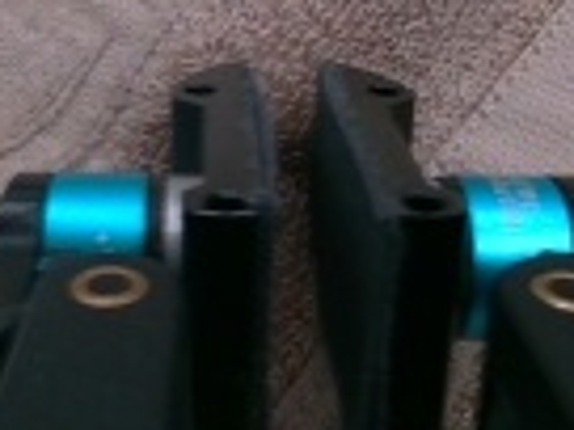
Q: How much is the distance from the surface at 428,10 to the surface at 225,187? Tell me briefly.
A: About 4.7cm apart.
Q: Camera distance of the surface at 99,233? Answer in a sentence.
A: I'd say 7.9cm.
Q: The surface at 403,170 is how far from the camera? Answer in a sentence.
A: It's about 8.3cm away.
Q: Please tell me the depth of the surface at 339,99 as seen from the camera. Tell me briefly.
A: Roughly 9.3cm.
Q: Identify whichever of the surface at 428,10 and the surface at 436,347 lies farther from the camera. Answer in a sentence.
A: That would be the surface at 428,10.
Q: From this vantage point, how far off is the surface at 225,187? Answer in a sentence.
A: That's 7.9cm.
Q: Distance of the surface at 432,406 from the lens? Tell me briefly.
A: Roughly 8.3cm from the viewpoint.
